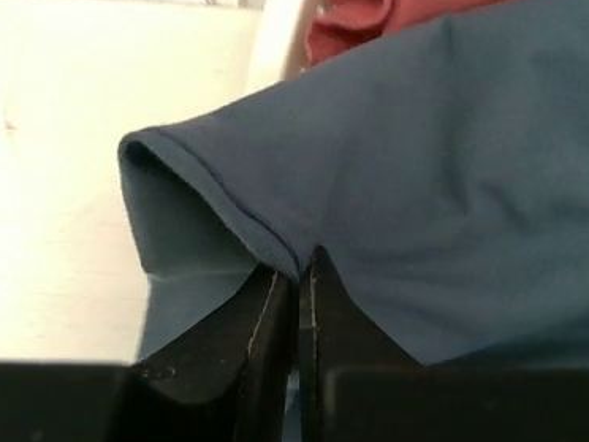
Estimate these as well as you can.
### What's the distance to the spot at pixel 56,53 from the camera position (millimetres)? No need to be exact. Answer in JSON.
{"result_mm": 298}

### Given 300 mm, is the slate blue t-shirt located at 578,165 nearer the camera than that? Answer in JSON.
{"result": true}

